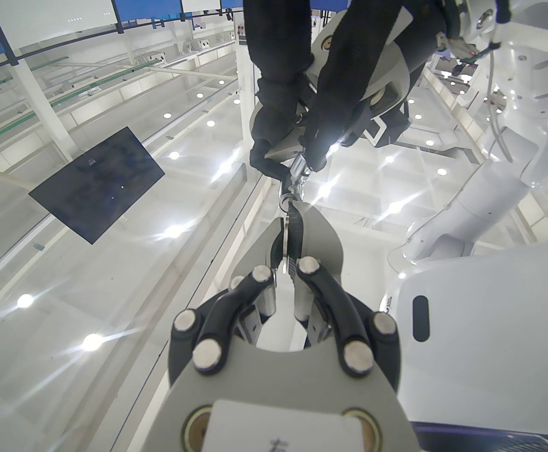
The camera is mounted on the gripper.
### Need depth of point 184,344 from the camera.
0.07 metres

### Find the distance between point 223,233 and the camera.
4.46 metres

### How far off is point 128,265 from whoever took this picture?
3.53 metres

### If I'm looking through this camera, how far away is point 57,165?
3.55 metres

